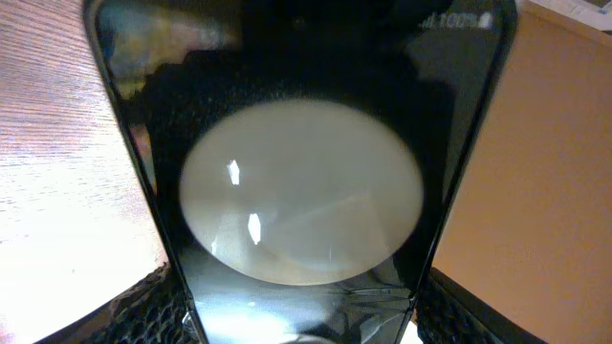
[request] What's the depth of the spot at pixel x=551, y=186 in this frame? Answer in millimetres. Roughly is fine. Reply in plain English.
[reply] I'd estimate 744 mm.
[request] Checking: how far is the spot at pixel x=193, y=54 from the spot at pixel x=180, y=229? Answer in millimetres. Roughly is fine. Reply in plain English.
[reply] Around 44 mm, point to point.
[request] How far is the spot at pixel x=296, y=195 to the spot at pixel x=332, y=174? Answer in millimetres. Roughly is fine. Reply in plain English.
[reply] Roughly 10 mm in a straight line.
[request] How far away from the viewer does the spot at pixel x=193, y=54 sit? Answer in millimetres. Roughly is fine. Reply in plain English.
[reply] It's roughly 60 mm from the lens.
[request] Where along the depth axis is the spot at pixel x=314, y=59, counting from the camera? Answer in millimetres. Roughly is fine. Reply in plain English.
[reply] Estimated at 62 mm.
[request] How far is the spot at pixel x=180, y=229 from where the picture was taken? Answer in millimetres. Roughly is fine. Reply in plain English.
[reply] The camera is 80 mm from the spot at pixel x=180, y=229.
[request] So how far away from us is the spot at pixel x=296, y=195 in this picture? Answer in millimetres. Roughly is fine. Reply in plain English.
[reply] 76 mm from the camera.
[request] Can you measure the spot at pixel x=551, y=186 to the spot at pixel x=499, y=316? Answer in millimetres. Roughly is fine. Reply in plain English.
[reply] 875 mm or so.
